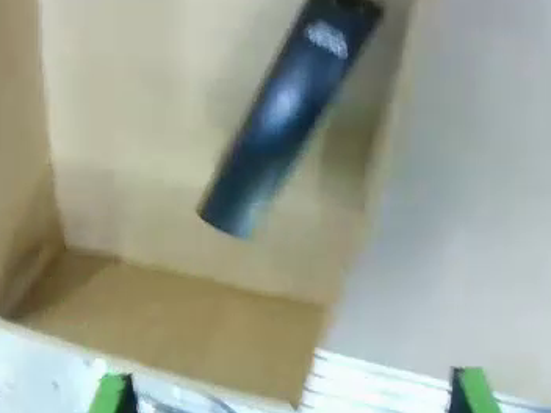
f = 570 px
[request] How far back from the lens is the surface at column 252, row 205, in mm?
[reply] That's 242 mm.
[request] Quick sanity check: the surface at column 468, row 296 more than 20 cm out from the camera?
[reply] yep
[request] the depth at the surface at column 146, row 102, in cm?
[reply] 28.3 cm.
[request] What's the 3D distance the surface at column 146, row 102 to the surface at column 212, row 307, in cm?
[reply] Just about 12.2 cm.
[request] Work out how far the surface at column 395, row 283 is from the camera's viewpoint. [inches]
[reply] That's 12.6 in.
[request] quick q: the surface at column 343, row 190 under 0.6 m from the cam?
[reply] yep
